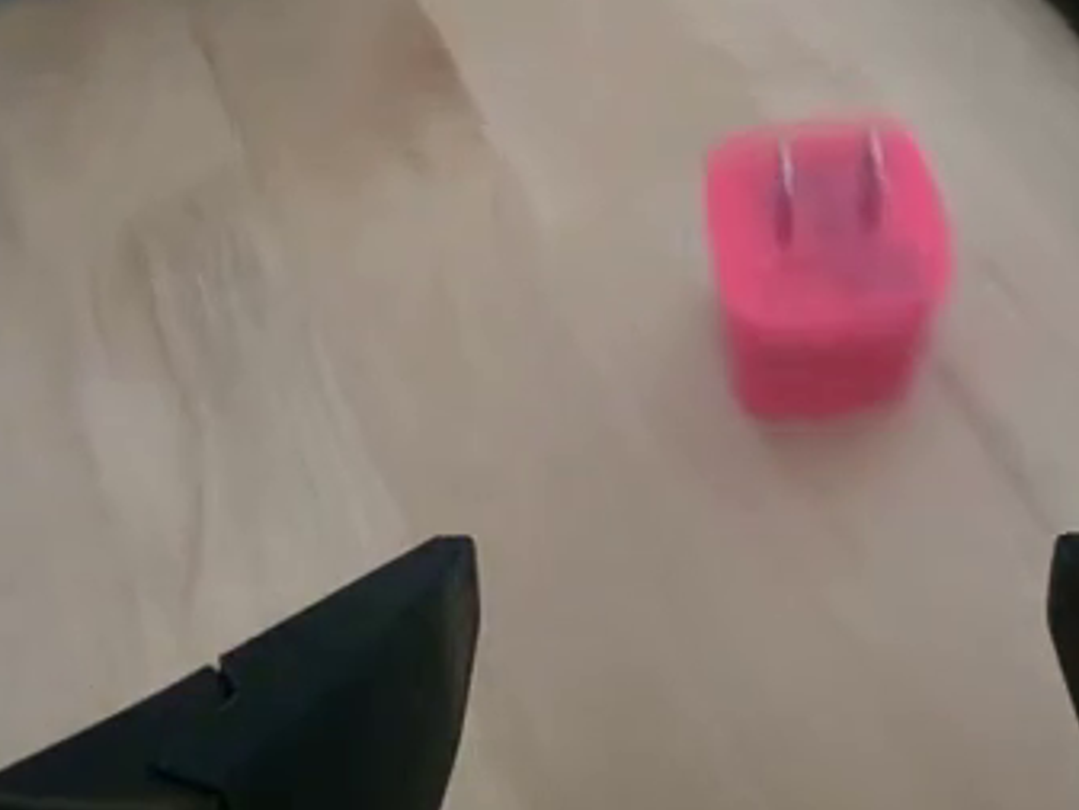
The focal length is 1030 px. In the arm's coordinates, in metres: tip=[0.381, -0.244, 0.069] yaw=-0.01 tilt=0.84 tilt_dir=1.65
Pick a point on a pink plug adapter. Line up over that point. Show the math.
Pink plug adapter: pixel (824, 196)
Going straight down, the gripper lands at: (763, 692)
Error right in the picture ≈ 0.012 m
Error up in the picture ≈ 0.064 m
Picture right, in the arm's axes = (cos(yaw), sin(yaw)) = (cos(-0.01), sin(-0.01)) = (1.000, -0.010)
Picture up, in the arm's axes = (-sin(yaw), cos(yaw)) = (0.010, 1.000)
Move = error right * picture right + error up * picture up = 0.012 * (1.000, -0.010) + 0.064 * (0.010, 1.000) = (0.013, 0.064) m
New position = tip + move = (0.381, -0.244) + (0.013, 0.064) = (0.394, -0.180) m
Length of the move = sqrt(0.013^2 + 0.064^2) = 0.065 m
Lined up already (within 0.02 m)? 0.065 >= 0.02, so no
